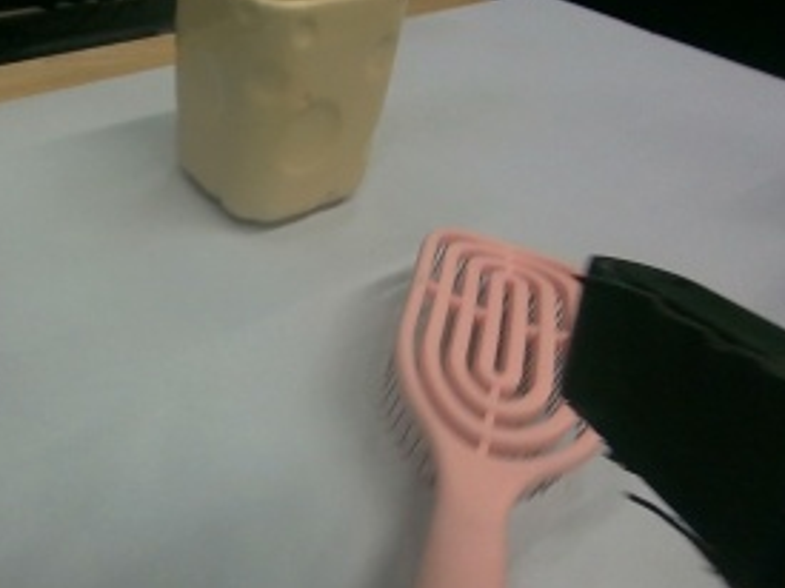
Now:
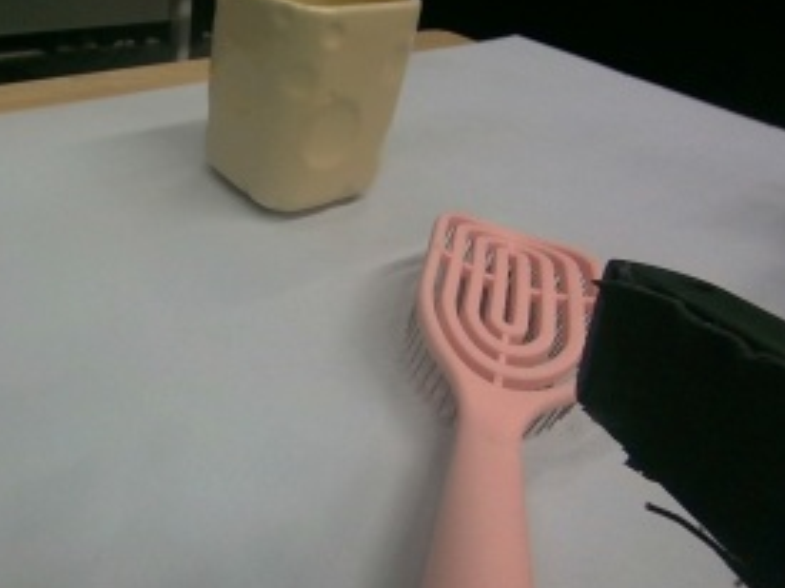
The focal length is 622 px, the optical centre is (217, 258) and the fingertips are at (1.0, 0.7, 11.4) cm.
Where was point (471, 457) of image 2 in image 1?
[449, 546]
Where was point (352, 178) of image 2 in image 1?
[336, 182]
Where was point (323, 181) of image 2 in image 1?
[303, 188]
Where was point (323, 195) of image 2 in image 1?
[304, 202]
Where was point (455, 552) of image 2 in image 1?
out of view
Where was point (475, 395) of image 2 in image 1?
[456, 465]
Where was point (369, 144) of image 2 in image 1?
[353, 145]
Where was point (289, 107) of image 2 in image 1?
[259, 113]
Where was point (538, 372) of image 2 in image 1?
[531, 434]
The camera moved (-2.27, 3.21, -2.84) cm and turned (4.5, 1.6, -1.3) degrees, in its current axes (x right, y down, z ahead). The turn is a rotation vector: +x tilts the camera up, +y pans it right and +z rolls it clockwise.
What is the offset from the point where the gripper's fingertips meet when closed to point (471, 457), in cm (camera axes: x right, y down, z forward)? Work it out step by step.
Same point in image 1: (449, 546)
Lens distortion: small
Without the rotation = (449, 546) rotated by (-4.5, -1.6, 1.3) degrees = (431, 610)
Parallax in y = 610 − 457 = 153 px
Pixels from centre = 610 − 258 = 352 px
Depth = (focal length × move down − pixels from centre × move ahead) ÷ parallax = (622 × 3.21 − 352 × (-2.84)) ÷ 153 = (1996.62 − (-999.68)) ÷ 153 = 2996.3 ÷ 153 = 19.6 cm
Right of the camera = (x − centre x) × depth ÷ focal length = (471 − 217) × 19.6 ÷ 622 = 8.0 cm
Down from the camera = (y − centre y) × depth ÷ focal length = (457 − 258) × 19.6 ÷ 622 = 6.3 cm
From the fingertips = (right, down, depth) − fingertips = (8.0, 6.3, 19.6) − (1.0, 0.7, 11.4) = (7.0, 5.6, 8.2) cm
Would closing now pinch that exact spot? no
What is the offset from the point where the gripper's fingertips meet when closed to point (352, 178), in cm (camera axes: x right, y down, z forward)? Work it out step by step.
Same point in image 1: (336, 182)
Lens distortion: small
Without the rotation = (336, 182) rotated by (-4.5, -1.6, 1.3) degrees = (319, 234)
Parallax in y = 234 − 178 = 56 px
Pixels from centre = 234 − 258 = -24 px
Depth = (focal length × move down − pixels from centre × move ahead) ÷ parallax = (622 × 3.21 − (-24) × (-2.84)) ÷ 56 = (1996.62 − 68.16) ÷ 56 = 1928.46 ÷ 56 = 34.4 cm
Right of the camera = (x − centre x) × depth ÷ focal length = (352 − 217) × 34.4 ÷ 622 = 7.5 cm
Down from the camera = (y − centre y) × depth ÷ focal length = (178 − 258) × 34.4 ÷ 622 = -4.4 cm
From the fingertips = (right, down, depth) − fingertips = (7.5, -4.4, 34.4) − (1.0, 0.7, 11.4) = (6.5, -5.1, 23.0) cm
Would closing now pinch that exact spot? no
